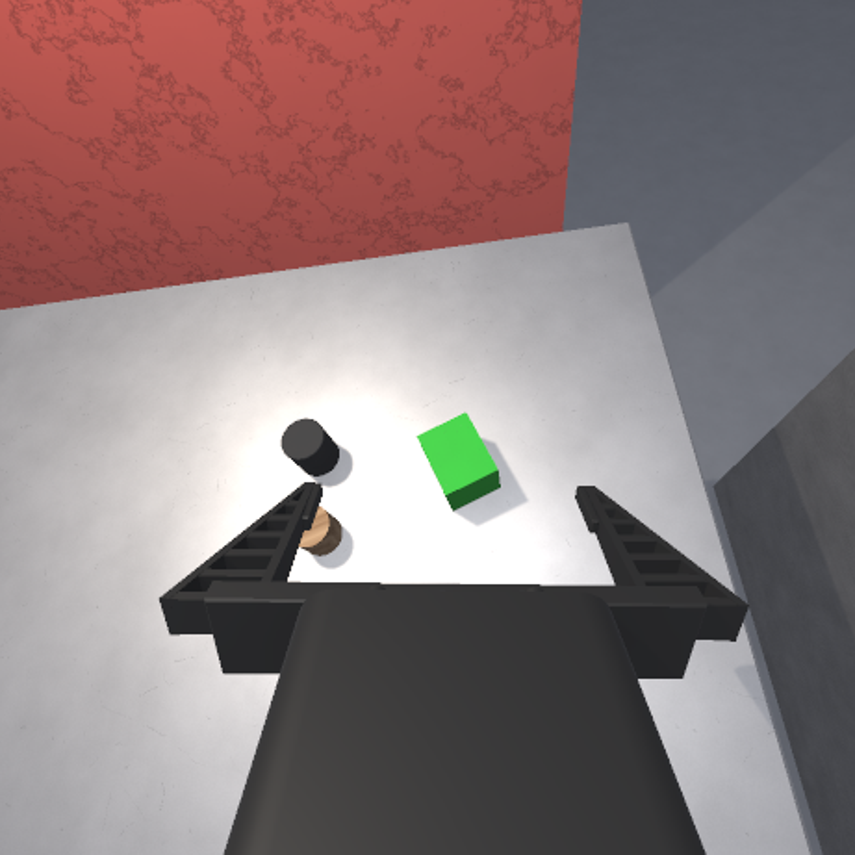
1. End effector frame, image vertical: up or down toward the cylinder seen at (321,535)?
Down.
2. my fingertips and the block seen at (460,460): how far apart?
Approx. 0.111 m.
3. How big is the sideways gap from the hand to the cylinder seen at (321,535), and which way?
0.068 m left.
4. How much do the fingers need to go left or right to get in line with the cylinder seen at (310,447)?
0.079 m left.
5. How far forward until the jaws are level with the cylinder seen at (310,447)?
Approx. 0.119 m.
6. How big is the sideways gap from the hand to the spot at (484,375), and which way?
0.028 m right.
